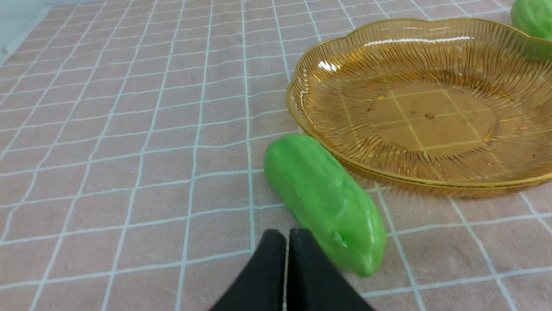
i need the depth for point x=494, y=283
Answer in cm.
It's about 23.2 cm away.
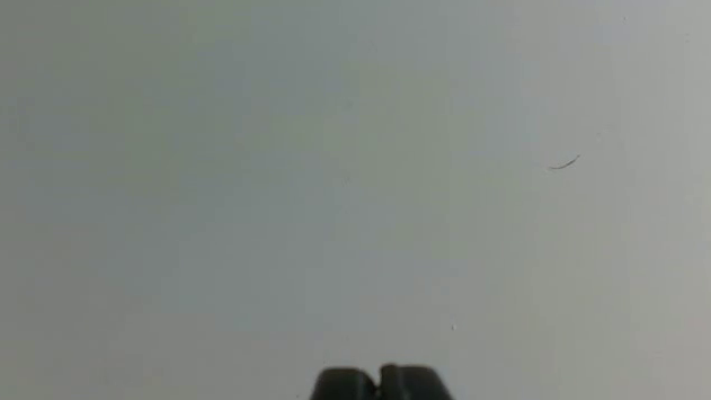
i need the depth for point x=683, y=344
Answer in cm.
It's about 76.3 cm away.
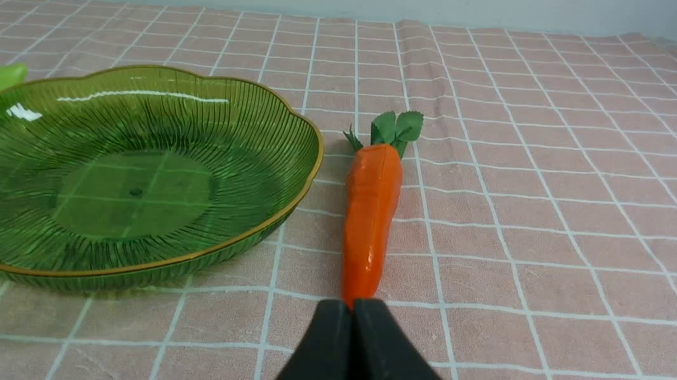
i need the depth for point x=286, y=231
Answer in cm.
It's about 35.4 cm away.
